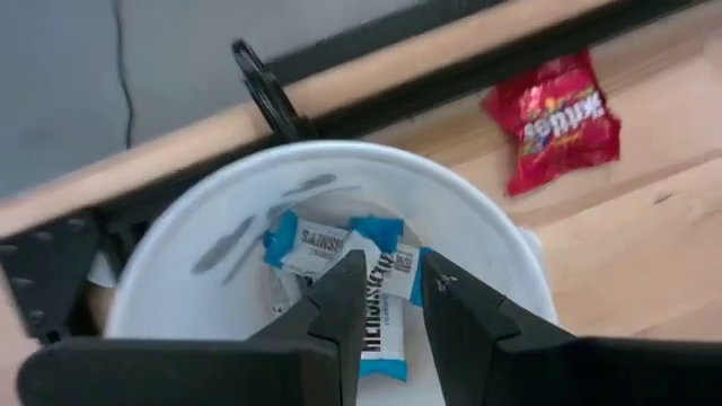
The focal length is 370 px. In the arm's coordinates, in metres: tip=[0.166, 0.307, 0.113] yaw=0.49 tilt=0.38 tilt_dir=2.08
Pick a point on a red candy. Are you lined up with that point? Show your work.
Red candy: at (547, 105)
Where the gripper would land: (384, 247)
Error right in the image ≈ 0.099 m
Error up in the image ≈ 0.082 m
Image right, in the arm's axes = (cos(yaw), sin(yaw)) = (cos(0.49), sin(0.49)) = (0.882, 0.471)
Image up, in the arm's axes = (-sin(yaw), cos(yaw)) = (-0.471, 0.882)
Move = error right * image right + error up * image up = 0.099 * (0.882, 0.471) + 0.082 * (-0.471, 0.882) = (0.049, 0.119) m
Target = tip + move = (0.166, 0.307) + (0.049, 0.119) = (0.215, 0.426) m
Length of the move = sqrt(0.049^2 + 0.119^2) = 0.129 m
Lined up (within 0.02 m)? 0.129 >= 0.02, so no
